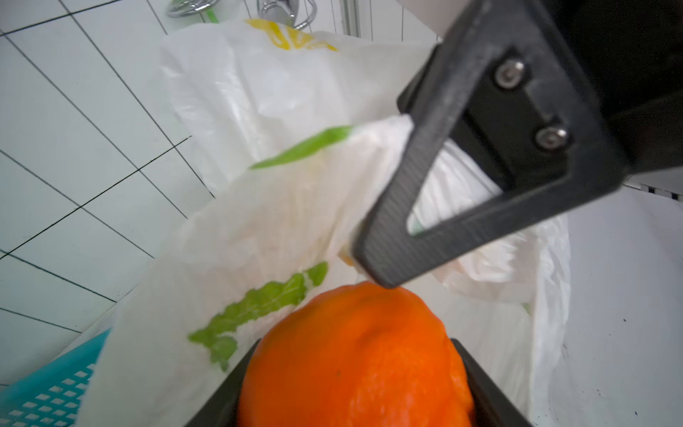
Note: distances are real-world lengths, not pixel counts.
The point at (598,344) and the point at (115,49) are 658 millimetres apart.
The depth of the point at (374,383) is 57 millimetres.
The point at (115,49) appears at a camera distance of 292 millimetres.
